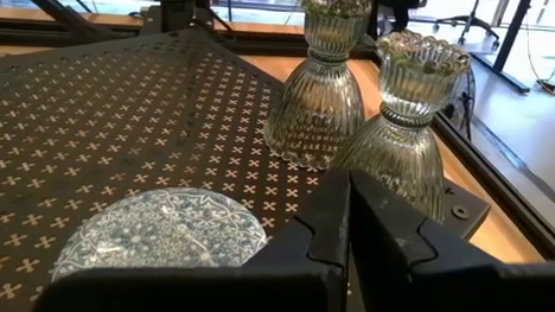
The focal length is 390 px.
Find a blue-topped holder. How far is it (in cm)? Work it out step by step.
Location: (160, 241)
Opposite edges: (70, 238), (259, 222)
Size in pixels = sqrt((259 - 70)^2 + (238 - 222)^2) = 190 px
Real size: about 5.8 cm
Depth = focal length * real size / size in pixels = 390 * 5.8 / 190 = 11.9 cm
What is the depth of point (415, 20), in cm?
365.7
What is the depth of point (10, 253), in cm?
14.9
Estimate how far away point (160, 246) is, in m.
0.12
